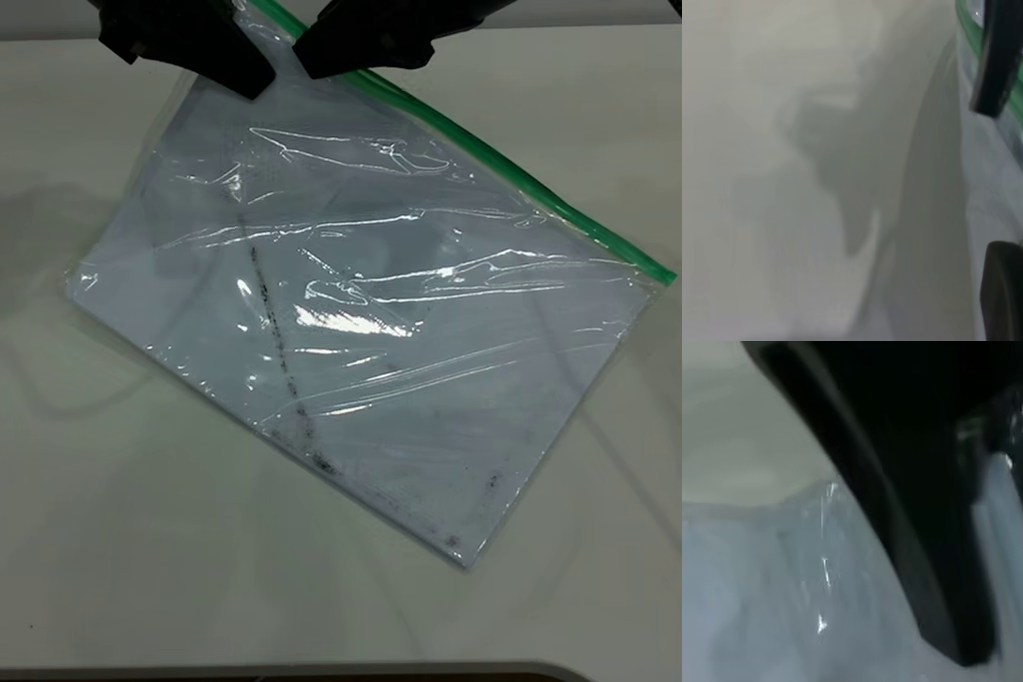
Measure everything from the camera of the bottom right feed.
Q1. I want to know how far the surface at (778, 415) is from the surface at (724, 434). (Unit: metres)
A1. The surface at (778, 415) and the surface at (724, 434) sit about 0.025 meters from each other.

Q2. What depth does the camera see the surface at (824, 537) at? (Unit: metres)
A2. From the viewpoint of this photo, the surface at (824, 537) is 0.330 meters away.

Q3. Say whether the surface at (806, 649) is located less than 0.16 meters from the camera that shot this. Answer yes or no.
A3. No.

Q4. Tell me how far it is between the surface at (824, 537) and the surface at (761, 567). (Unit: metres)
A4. The real-world distance between the surface at (824, 537) and the surface at (761, 567) is approximately 0.029 meters.

